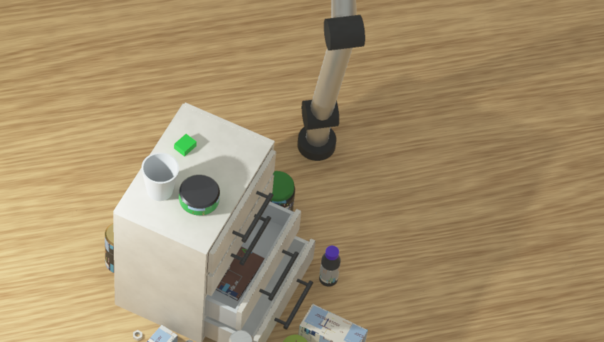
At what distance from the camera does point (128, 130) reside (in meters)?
5.010

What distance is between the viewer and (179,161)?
4.523 m

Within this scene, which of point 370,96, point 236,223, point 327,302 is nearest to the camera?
point 236,223

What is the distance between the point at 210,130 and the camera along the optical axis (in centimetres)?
457.3

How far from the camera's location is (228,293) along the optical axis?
183.00 inches

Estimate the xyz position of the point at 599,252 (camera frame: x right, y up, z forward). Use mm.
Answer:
(680, -187, 4905)

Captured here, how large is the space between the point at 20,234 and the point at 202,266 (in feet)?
1.910

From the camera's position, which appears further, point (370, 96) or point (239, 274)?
point (370, 96)

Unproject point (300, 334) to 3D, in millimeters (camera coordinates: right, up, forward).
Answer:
(-2, -358, 4689)

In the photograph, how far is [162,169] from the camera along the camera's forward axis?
4.466 m

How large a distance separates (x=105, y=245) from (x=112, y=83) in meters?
0.513

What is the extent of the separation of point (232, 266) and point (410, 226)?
46.6cm

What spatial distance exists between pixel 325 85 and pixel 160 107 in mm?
517

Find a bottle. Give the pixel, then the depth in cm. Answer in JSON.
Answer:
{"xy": [330, 266], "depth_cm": 473.8}

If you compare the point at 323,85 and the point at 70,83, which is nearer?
the point at 323,85

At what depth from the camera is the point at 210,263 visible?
4.448 m

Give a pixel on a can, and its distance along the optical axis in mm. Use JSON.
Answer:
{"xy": [199, 194], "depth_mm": 4437}

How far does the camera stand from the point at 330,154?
499.7 centimetres

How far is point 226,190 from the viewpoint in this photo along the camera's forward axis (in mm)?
4490
